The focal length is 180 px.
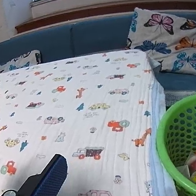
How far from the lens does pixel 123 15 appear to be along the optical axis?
1.362 meters

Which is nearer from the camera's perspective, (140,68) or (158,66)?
(140,68)

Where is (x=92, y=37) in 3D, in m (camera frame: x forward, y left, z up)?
(1.417, 0.060, 0.475)

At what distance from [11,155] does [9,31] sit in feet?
5.719

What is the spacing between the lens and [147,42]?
1216 mm

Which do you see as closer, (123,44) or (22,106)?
(22,106)

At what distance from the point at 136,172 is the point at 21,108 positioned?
377 mm

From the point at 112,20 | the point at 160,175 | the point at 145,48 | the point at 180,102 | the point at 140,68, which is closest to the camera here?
the point at 160,175

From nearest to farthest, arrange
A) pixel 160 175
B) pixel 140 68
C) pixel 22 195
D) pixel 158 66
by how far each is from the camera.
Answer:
1. pixel 22 195
2. pixel 160 175
3. pixel 140 68
4. pixel 158 66

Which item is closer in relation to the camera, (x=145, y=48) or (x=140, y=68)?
(x=140, y=68)

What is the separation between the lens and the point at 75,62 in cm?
71.2

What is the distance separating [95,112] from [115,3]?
157.5cm

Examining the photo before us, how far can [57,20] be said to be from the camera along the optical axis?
1.689 metres

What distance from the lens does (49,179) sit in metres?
0.090

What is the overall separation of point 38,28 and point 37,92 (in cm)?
133.6

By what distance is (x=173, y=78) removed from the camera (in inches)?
42.08

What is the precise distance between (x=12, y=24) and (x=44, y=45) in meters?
0.612

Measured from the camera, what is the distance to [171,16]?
3.820ft

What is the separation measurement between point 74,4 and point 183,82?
5.206 ft

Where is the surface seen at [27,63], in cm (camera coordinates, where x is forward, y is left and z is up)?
(149.1, 61.3, 28.9)

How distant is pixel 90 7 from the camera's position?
1769 mm

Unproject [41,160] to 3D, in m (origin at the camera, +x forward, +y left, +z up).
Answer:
(0.326, 0.112, -0.114)

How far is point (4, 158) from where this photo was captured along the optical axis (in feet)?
1.131
